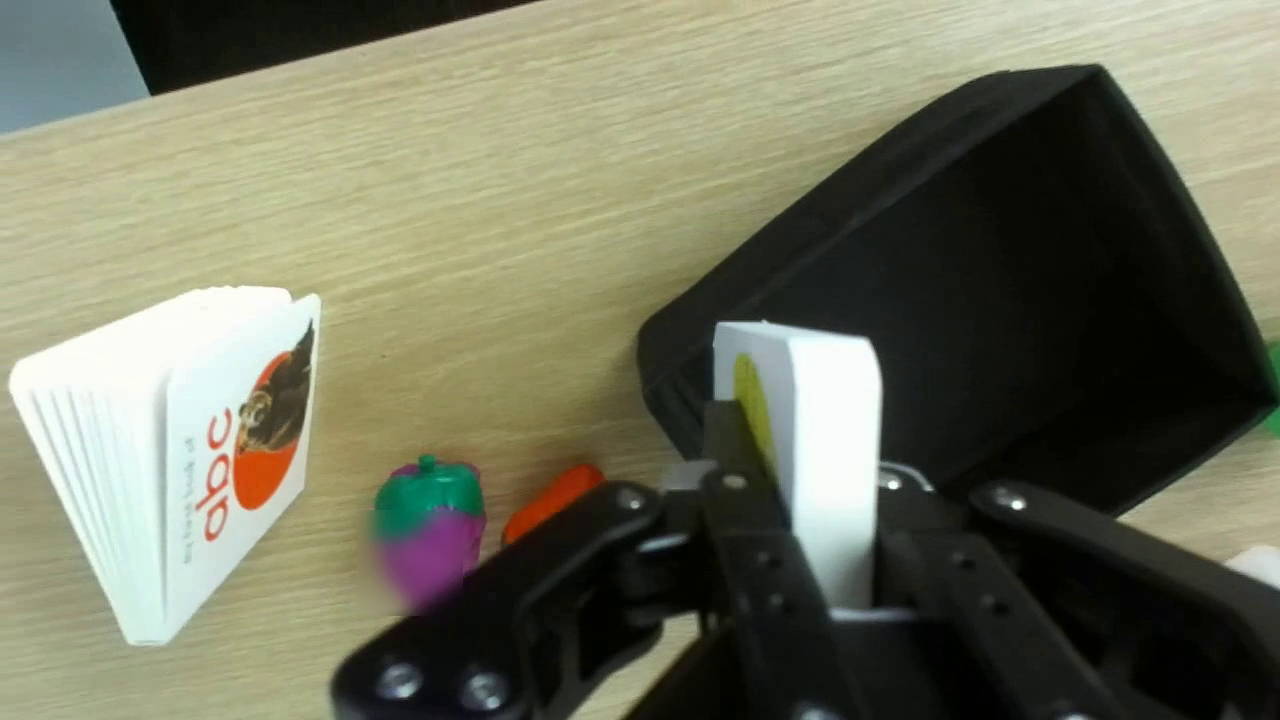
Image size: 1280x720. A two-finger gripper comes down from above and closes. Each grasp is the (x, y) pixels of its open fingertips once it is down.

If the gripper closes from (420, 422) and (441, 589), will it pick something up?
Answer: Yes

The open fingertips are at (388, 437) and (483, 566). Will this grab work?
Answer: Yes

